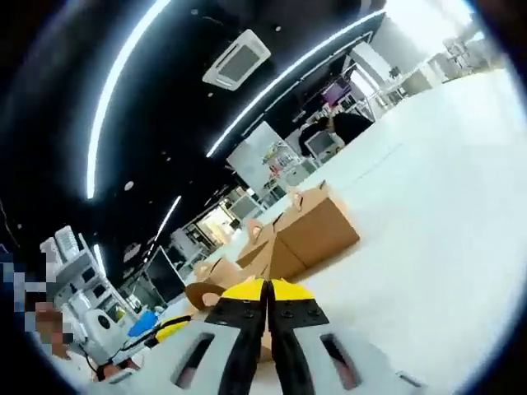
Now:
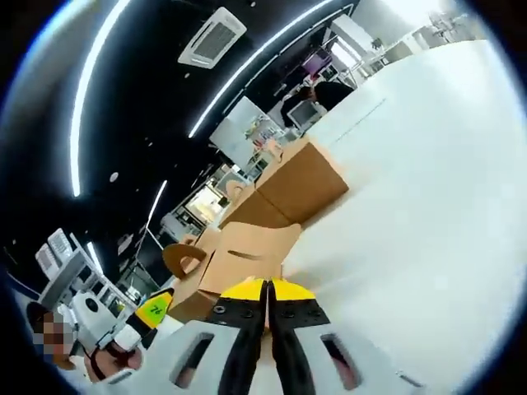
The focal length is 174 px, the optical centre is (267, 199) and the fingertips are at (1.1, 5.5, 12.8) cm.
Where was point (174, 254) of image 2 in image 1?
[197, 289]
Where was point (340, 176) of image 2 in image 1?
[352, 227]
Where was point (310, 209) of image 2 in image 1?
[323, 254]
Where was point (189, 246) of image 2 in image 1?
[211, 283]
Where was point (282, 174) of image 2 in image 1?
[300, 222]
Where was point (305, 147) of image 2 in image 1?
[323, 201]
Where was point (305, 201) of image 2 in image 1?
[319, 247]
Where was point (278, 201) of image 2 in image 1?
[294, 244]
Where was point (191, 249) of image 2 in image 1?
[213, 286]
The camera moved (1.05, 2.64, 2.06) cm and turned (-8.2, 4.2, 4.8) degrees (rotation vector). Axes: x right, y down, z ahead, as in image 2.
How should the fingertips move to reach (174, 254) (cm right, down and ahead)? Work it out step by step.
In image 1: (197, 289)
Lens distortion: too large to triangulate
Depth ≈ 16.3 cm
Right of the camera ≈ -10.0 cm
Down from the camera ≈ 6.1 cm
Offset = (right, down, depth) - fingertips = (-10.0, 6.1, 16.3) - (1.1, 5.5, 12.8) = (-11.1, 0.6, 3.5) cm
Between the fingers? no
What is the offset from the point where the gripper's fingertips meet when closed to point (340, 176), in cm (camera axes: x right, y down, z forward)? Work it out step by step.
In image 1: (352, 227)
Lens distortion: too large to triangulate
Depth ≈ 20.4 cm
Right of the camera ≈ 9.2 cm
Down from the camera ≈ -2.8 cm
Offset = (right, down, depth) - fingertips = (9.2, -2.8, 20.4) - (1.1, 5.5, 12.8) = (8.1, -8.3, 7.6) cm
Between the fingers? no
